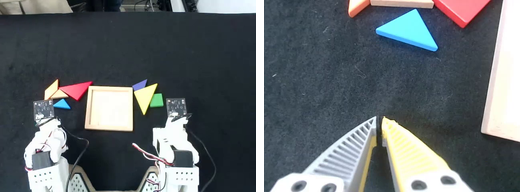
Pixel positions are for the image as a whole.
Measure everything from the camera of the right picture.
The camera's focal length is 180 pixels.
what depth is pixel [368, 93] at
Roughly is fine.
about 5 inches
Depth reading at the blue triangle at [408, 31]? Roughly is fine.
about 5 inches
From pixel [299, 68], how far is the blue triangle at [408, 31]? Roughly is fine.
about 3 inches
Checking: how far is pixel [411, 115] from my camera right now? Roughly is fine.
about 5 inches
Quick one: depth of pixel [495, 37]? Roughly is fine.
about 5 inches
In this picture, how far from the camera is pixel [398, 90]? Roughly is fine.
about 5 inches
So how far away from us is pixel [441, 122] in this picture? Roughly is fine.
about 5 inches
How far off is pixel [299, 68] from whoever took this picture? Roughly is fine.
about 6 inches
